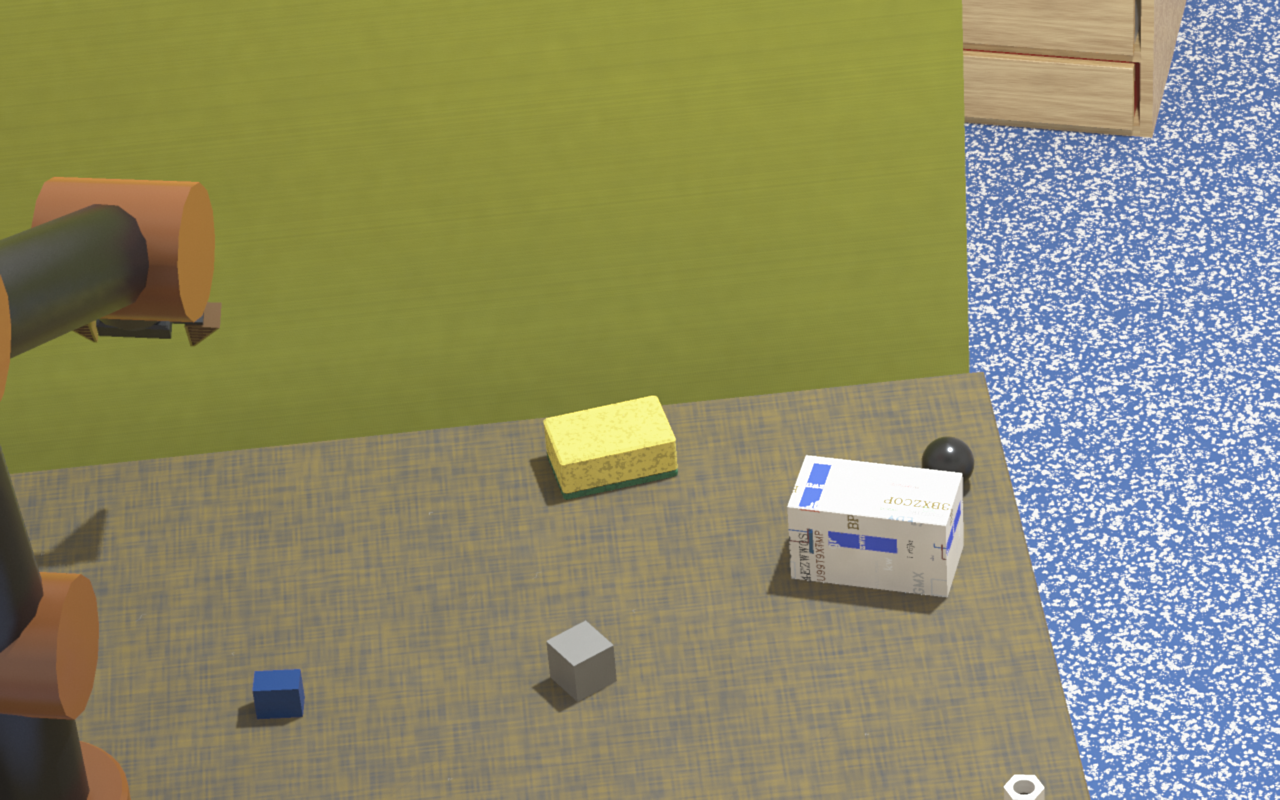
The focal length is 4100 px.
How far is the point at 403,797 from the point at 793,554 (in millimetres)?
378

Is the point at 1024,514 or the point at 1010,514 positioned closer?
the point at 1010,514

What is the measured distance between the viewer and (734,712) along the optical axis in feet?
10.27

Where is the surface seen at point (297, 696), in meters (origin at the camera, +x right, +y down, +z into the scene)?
(-0.262, 0.227, 3.144)

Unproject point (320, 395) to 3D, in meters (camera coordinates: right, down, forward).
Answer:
(-0.280, -0.004, 3.597)

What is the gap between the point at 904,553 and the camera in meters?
3.20

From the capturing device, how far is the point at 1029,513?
4430mm

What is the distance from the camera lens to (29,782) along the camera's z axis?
2993 millimetres

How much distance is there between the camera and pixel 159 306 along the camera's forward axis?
3046 millimetres

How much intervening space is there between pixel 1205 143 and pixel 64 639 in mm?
2357

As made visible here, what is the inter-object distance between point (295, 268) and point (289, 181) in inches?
3.57

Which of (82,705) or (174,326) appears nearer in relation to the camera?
(82,705)

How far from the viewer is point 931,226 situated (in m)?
3.54

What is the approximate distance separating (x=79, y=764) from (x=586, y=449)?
53.0cm

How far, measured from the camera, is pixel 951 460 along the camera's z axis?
329.2 cm

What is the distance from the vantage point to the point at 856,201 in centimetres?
351.9

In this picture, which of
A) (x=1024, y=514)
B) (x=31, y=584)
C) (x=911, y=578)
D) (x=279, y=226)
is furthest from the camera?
(x=1024, y=514)
